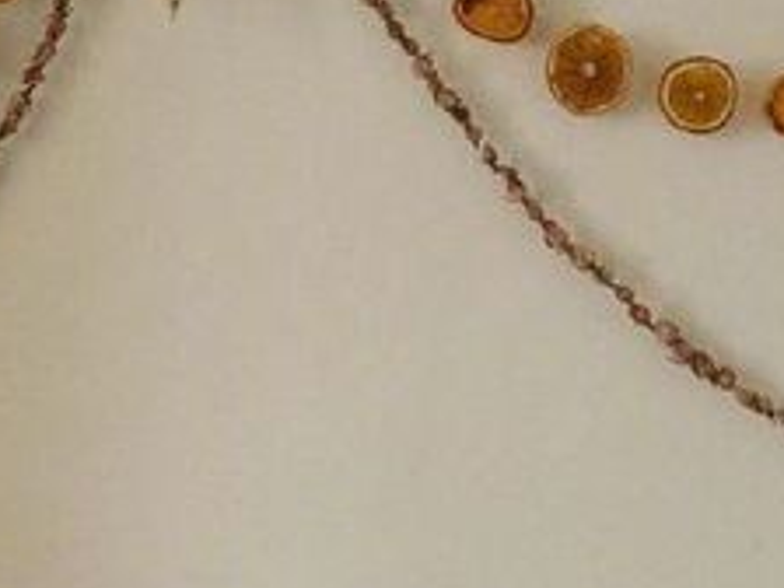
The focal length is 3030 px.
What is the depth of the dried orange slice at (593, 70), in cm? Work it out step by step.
Endpoints: (588, 24), (588, 117)
Physical size ≈ 7.8 cm
Size in the image = 117 - 24 = 93 px
Depth = focal length × physical size / size in the image = 3030 × 7.8 / 93 = 254.1 cm
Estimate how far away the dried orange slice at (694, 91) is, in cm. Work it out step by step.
Endpoints: (657, 95), (739, 95)
Physical size ≈ 6.9 cm
Size in the image = 739 - 657 = 82 px
Depth = focal length × physical size / size in the image = 3030 × 6.9 / 82 = 255.0 cm
